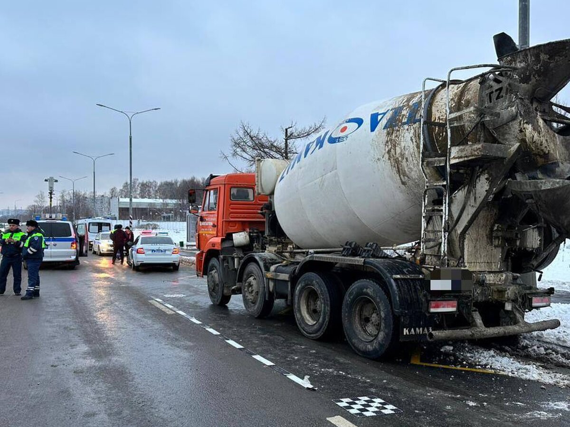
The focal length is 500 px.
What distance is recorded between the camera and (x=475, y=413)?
4.34 meters

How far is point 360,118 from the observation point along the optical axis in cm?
687

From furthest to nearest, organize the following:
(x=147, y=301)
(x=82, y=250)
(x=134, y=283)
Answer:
(x=82, y=250) → (x=134, y=283) → (x=147, y=301)

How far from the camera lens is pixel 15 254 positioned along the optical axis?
11.7 metres

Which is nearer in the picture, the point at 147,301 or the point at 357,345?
the point at 357,345

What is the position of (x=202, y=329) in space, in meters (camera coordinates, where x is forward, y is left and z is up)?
(7.98, 1.33, -1.85)

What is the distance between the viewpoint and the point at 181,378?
5.38 metres

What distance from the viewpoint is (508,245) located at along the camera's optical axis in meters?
6.11

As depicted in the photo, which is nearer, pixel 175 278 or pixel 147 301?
pixel 147 301

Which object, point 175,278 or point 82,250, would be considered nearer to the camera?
point 175,278

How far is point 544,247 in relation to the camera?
660 centimetres

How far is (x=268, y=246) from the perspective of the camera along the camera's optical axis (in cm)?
980

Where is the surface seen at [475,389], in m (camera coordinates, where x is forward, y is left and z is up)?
(5.01, -1.91, -1.77)

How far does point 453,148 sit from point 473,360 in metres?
2.63

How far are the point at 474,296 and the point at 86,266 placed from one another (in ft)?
60.7

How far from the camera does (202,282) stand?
1500 centimetres

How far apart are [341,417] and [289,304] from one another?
400 cm

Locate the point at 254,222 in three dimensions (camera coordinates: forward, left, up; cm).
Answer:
(1069, 66, -19)

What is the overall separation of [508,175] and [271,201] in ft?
16.3

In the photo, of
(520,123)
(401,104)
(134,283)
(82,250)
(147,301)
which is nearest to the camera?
(520,123)

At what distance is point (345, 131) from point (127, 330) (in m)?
4.55

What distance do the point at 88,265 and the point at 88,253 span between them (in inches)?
400

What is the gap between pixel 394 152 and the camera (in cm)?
616
